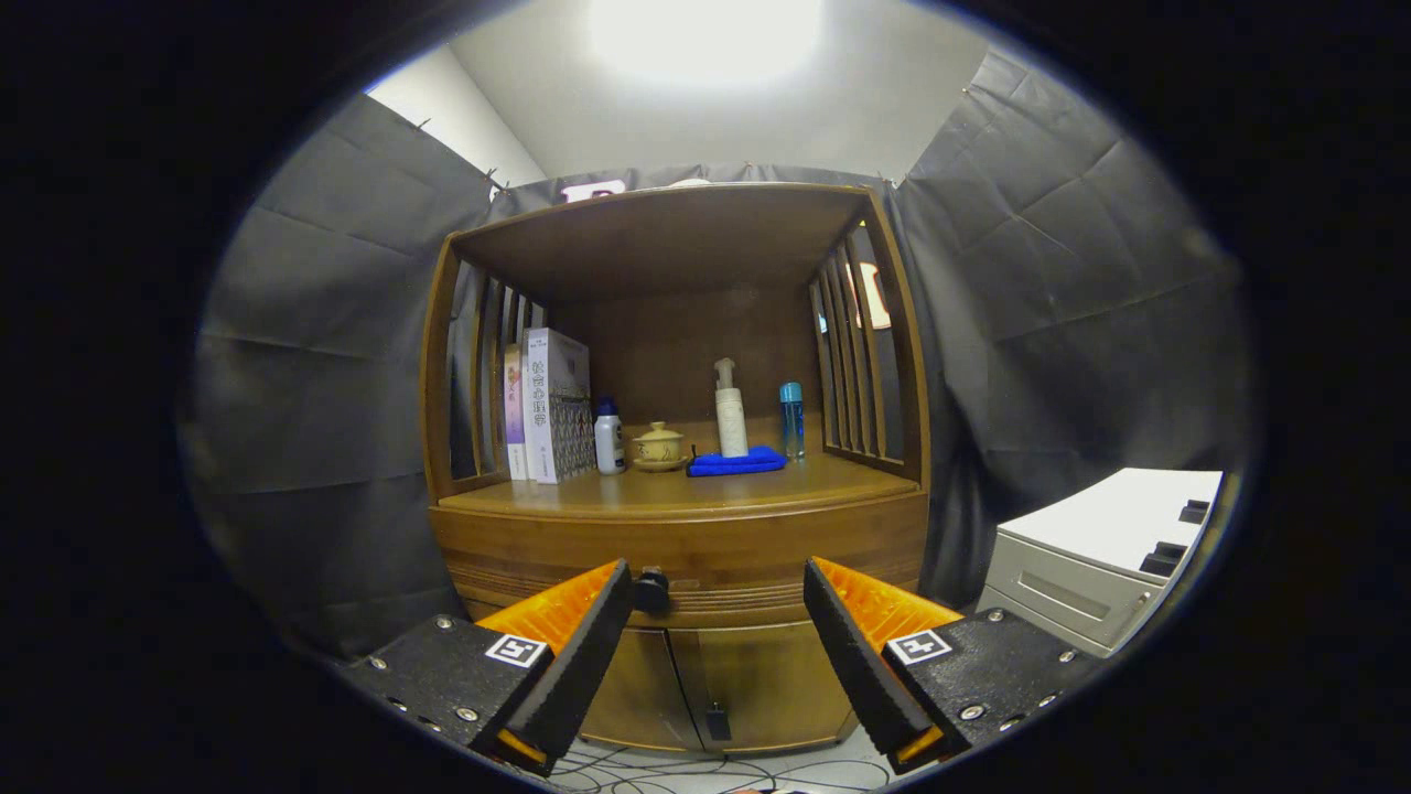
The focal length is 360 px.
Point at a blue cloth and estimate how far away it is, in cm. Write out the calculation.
Pixel: (762, 461)
Endpoints: (690, 466), (783, 456)
Size in pixels = √((783 − 690)² + (466 − 456)²) = 94 px
Actual size ≈ 12.8 cm
Distance from the camera = focal length × actual size ÷ size in pixels = 360 × 12.8 ÷ 94 = 49.0 cm
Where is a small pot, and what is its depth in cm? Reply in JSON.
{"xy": [658, 444], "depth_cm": 53.5}
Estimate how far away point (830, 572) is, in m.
0.126
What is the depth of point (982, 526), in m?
0.837
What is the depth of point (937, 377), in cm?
107.8
